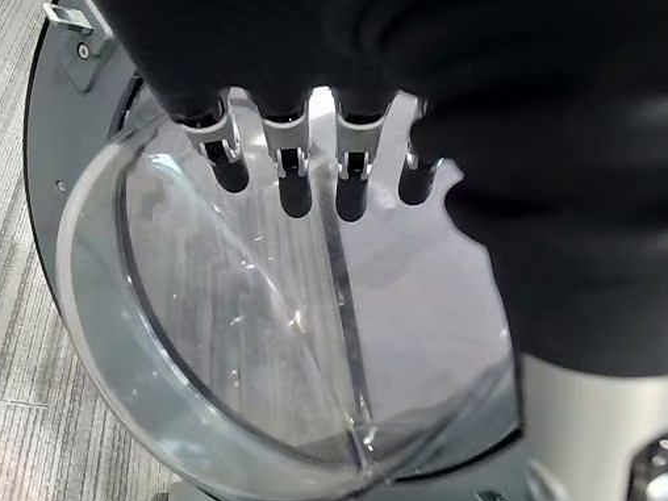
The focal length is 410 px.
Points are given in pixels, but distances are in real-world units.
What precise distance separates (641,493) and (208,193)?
20.1 cm

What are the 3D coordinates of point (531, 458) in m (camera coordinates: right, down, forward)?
(0.054, 0.057, 0.110)

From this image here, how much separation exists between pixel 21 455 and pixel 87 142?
37.6 cm

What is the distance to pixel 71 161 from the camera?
21.3cm

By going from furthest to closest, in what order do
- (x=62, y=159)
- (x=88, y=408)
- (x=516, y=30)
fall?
(x=88, y=408)
(x=62, y=159)
(x=516, y=30)

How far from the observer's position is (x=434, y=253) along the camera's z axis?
225 mm

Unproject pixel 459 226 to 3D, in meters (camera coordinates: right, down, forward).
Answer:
(0.022, -0.004, 0.074)

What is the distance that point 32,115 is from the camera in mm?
207

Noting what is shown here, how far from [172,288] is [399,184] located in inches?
5.48

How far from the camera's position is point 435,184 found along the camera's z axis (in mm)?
206

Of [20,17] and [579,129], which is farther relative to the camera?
[20,17]

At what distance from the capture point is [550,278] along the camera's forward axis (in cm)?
6.4

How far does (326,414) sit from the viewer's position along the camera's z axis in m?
0.251

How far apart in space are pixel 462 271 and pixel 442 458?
11.1 centimetres

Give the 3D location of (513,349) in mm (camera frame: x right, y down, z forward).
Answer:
(41, 23, 93)

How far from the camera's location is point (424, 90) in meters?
0.066

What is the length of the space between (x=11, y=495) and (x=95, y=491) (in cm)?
8.0

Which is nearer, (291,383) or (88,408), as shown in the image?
(291,383)

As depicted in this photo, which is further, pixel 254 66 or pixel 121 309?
pixel 121 309

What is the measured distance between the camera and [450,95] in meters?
0.062

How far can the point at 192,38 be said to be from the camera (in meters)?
0.071

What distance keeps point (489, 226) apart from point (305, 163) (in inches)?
4.51

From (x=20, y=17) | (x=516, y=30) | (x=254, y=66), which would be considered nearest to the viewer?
(x=516, y=30)
